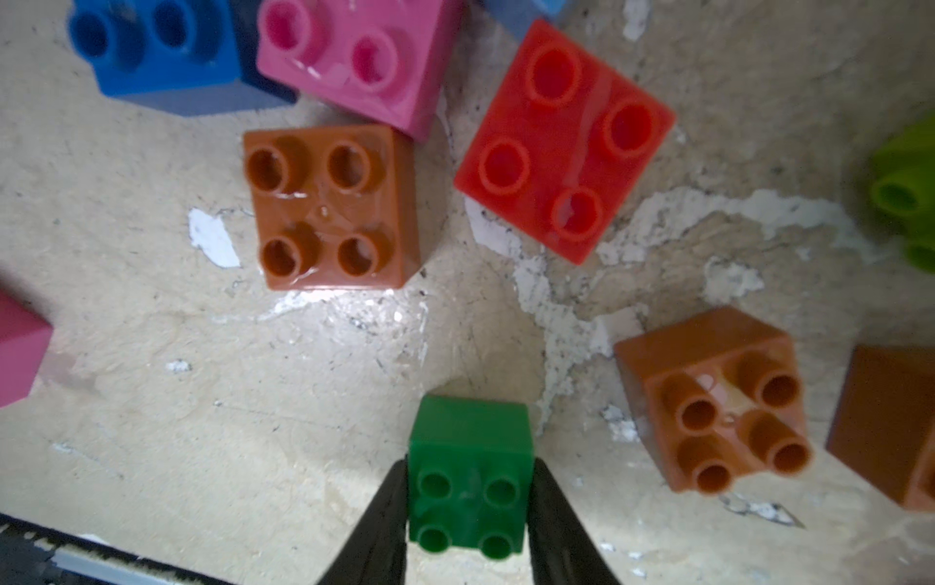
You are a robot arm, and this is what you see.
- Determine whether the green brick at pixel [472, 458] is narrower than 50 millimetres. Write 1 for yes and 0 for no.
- 1
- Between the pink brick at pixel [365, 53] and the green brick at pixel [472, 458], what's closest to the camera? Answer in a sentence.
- From the camera's viewpoint, the closer of the pink brick at pixel [365, 53] and the green brick at pixel [472, 458] is the pink brick.
